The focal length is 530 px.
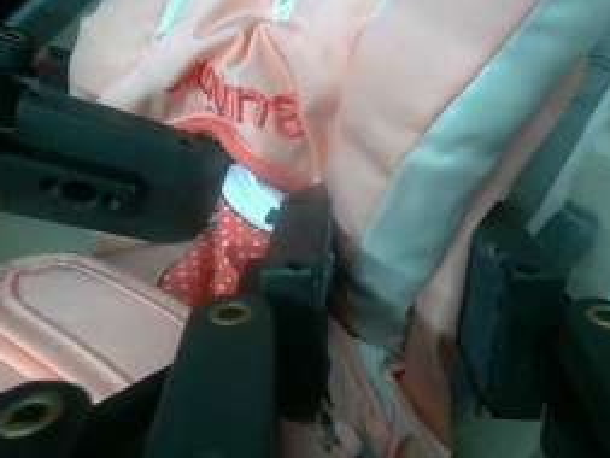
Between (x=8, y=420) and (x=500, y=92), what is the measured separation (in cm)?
6.5

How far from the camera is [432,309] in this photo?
0.087m

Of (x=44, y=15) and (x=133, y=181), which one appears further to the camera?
(x=44, y=15)

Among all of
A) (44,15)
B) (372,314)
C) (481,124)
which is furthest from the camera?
(44,15)

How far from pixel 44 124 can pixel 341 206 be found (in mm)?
53

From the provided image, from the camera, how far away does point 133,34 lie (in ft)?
0.337

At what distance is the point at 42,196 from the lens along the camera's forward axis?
96mm

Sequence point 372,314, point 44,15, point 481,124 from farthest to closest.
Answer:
point 44,15
point 372,314
point 481,124

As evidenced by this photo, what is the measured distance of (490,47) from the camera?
0.211 ft

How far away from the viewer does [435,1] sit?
0.069 meters

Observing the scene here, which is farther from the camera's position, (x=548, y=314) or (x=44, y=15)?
(x=44, y=15)

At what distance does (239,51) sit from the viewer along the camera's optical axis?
0.095 metres

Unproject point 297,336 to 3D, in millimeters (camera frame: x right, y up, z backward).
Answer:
(-1, -14, -71)

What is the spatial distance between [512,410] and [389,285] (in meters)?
0.026

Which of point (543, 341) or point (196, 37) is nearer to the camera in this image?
point (543, 341)

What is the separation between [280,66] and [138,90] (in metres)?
0.027

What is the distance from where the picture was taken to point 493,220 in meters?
0.085

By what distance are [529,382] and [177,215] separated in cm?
6.2

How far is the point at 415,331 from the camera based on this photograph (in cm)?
8.9

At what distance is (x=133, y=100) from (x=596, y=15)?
0.077 meters

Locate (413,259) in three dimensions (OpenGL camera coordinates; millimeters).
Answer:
(17, -5, -82)

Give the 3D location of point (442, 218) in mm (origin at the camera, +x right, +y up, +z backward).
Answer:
(21, 2, -78)

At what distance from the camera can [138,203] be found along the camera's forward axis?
0.090 m
